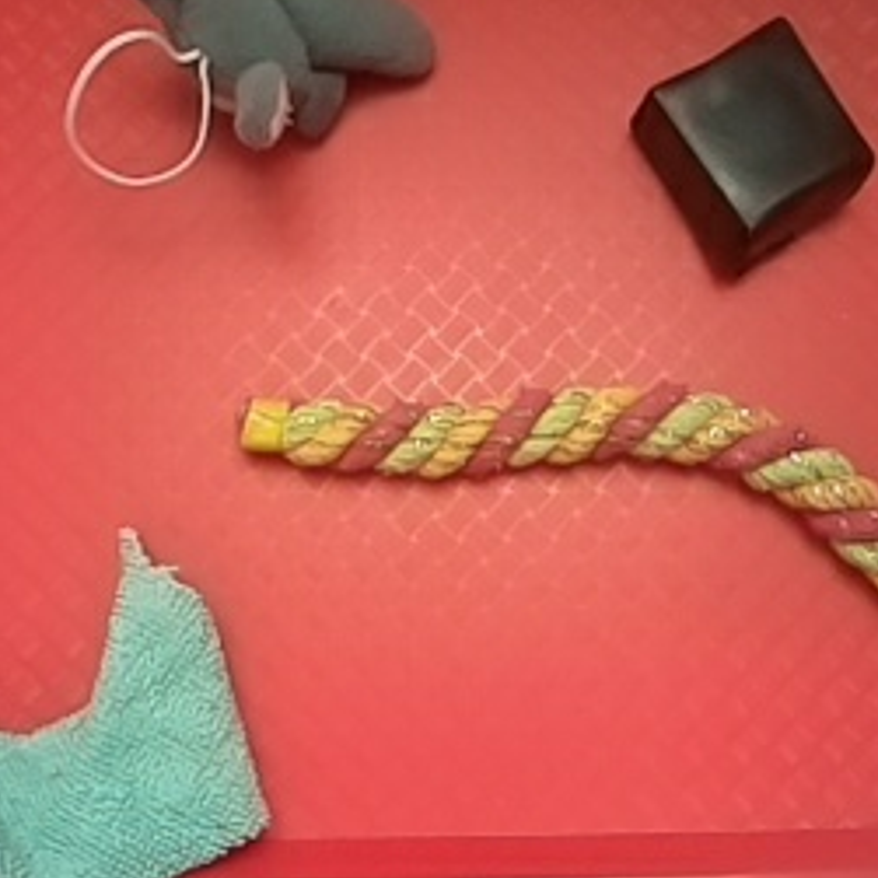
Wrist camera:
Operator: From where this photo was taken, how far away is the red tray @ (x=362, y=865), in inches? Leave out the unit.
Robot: 11.5
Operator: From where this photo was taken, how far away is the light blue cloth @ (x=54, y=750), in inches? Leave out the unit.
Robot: 11.4
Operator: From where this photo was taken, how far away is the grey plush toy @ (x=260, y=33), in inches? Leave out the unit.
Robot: 11.3
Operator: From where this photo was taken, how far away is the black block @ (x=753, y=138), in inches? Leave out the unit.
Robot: 11.5
